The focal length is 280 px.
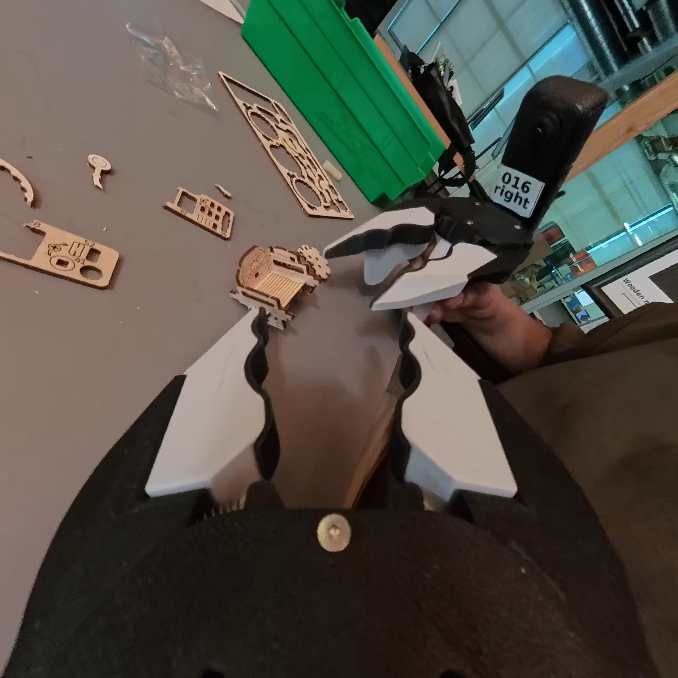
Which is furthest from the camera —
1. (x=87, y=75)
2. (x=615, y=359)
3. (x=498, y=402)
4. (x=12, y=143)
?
(x=615, y=359)

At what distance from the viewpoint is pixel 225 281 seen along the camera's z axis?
0.554 feet

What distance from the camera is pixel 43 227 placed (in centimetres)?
11.5

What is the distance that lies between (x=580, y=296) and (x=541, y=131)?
16.900ft

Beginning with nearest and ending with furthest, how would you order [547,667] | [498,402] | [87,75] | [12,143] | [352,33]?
[547,667] → [498,402] → [12,143] → [87,75] → [352,33]

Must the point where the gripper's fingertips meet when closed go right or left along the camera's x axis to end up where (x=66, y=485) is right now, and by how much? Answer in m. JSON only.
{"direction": "left", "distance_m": 0.086}

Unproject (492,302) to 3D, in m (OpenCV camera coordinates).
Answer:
(0.150, -0.035, 0.278)

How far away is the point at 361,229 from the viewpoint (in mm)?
196

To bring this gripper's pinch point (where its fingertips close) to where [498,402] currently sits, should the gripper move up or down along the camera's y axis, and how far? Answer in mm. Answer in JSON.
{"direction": "down", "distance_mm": 33}

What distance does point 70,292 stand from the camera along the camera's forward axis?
11.4cm

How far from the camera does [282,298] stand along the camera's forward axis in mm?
163

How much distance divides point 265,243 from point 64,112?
0.386 feet

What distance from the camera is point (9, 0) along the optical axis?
0.15 m

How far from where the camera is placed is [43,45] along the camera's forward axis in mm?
157

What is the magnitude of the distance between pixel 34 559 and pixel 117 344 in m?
0.07

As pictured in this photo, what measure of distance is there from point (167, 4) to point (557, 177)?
15.03 inches

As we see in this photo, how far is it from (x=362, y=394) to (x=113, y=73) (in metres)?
0.27

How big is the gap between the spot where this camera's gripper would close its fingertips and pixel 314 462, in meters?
0.08

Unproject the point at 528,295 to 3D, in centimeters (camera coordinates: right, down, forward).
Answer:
(262.8, -60.6, 395.4)

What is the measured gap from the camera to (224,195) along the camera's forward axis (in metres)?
0.20

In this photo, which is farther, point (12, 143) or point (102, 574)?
point (12, 143)

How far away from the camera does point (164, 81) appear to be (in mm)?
212

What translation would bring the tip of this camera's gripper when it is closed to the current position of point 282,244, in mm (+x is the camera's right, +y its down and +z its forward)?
(-45, -60, 71)

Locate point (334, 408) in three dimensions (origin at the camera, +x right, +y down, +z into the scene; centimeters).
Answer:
(-0.3, 4.4, 18.2)

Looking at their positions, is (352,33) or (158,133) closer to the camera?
(158,133)

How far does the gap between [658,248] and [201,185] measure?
0.82m

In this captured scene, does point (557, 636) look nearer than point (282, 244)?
Yes
